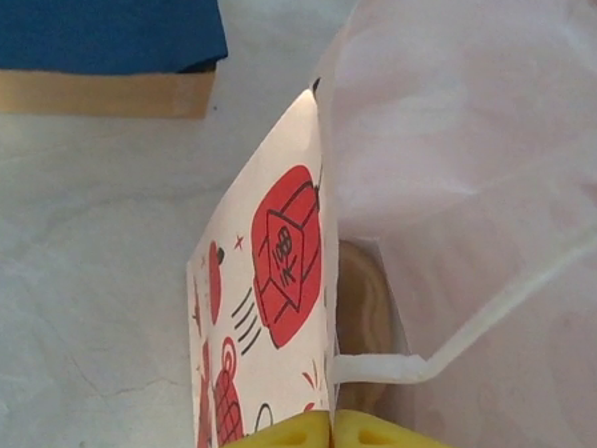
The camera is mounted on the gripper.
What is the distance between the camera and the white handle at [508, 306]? About 0.216 metres.
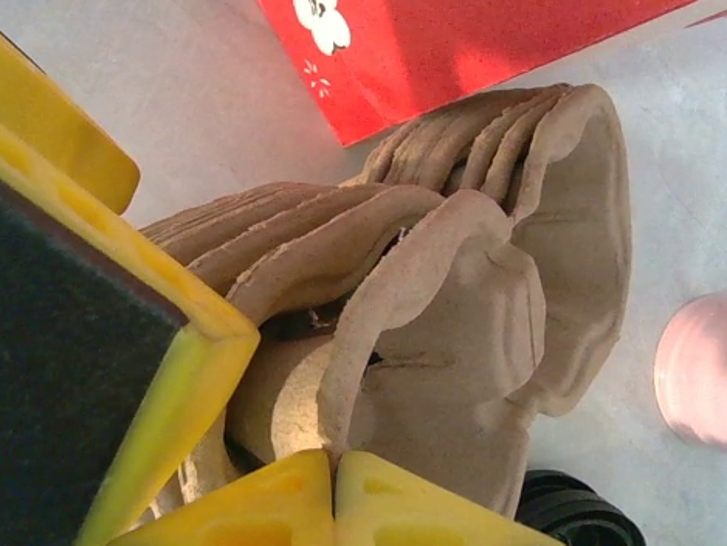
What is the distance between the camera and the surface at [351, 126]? About 0.271 metres.
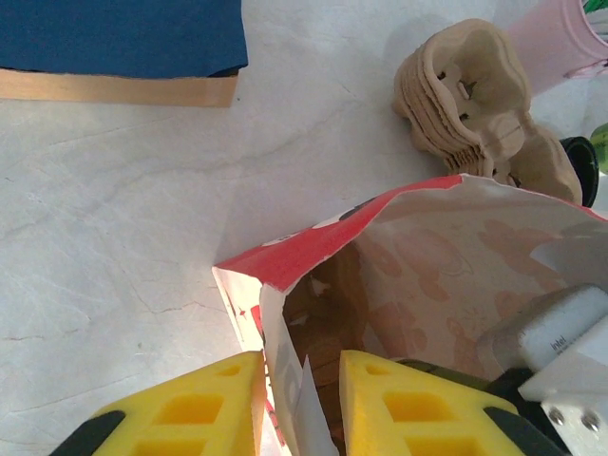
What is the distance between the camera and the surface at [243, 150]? About 0.349 metres.
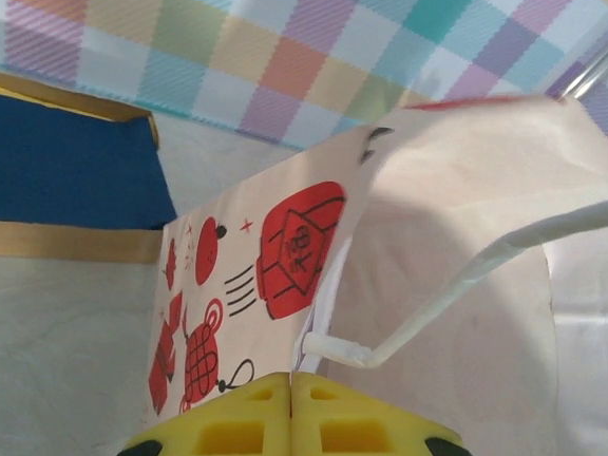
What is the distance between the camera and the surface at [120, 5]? About 0.550 metres.
